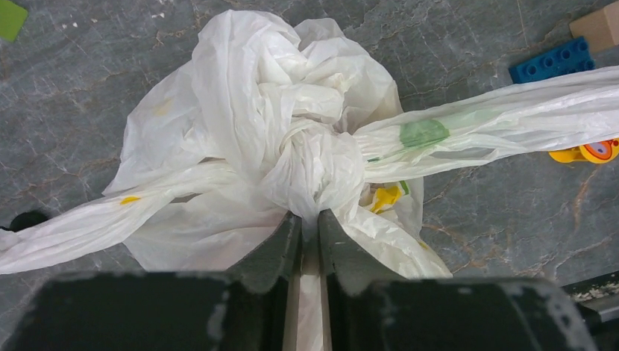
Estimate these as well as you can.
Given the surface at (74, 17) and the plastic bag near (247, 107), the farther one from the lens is the surface at (74, 17).
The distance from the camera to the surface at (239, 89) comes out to 0.133 m.
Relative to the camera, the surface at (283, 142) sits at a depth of 0.134 m.
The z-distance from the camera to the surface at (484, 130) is 0.146 m.
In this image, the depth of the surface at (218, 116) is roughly 0.138 m.
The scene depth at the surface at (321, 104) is 0.145 m.
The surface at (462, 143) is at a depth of 0.150 m.
